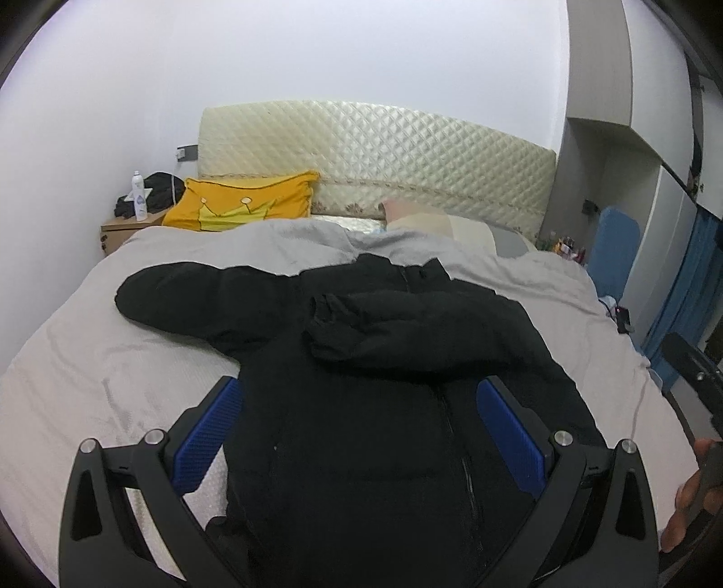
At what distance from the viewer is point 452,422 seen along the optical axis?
0.944 feet

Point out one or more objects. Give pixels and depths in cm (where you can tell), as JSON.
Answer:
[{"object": "beige pillow", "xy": [438, 224], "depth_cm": 88.6}, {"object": "light grey sheet", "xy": [82, 362]}, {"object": "bottle", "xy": [139, 199], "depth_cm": 82.2}, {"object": "yellow pillow", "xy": [244, 201], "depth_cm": 93.0}, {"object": "black padded jacket", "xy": [362, 434], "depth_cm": 26.7}, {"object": "cream quilted headboard", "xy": [384, 154], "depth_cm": 101.1}]

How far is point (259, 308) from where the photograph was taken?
41.3cm

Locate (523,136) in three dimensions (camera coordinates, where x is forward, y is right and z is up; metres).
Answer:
(0.976, 0.776, 0.756)

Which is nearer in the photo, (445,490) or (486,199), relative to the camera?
(445,490)

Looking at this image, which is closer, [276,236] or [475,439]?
[475,439]

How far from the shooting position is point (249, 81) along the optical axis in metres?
0.880

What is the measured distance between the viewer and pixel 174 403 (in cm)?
30.9

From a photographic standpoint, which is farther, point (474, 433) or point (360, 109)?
point (360, 109)

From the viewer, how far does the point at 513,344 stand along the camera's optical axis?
1.222 ft

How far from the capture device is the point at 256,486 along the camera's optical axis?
200mm

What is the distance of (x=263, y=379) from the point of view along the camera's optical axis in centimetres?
32.4

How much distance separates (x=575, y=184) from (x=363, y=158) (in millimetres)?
1091

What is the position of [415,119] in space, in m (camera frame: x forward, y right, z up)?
(0.934, 0.225, 0.715)

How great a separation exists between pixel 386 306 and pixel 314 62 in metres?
1.126

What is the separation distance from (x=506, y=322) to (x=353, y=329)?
0.239 metres

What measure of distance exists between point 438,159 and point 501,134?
327mm

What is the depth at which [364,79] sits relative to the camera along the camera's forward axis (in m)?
0.893
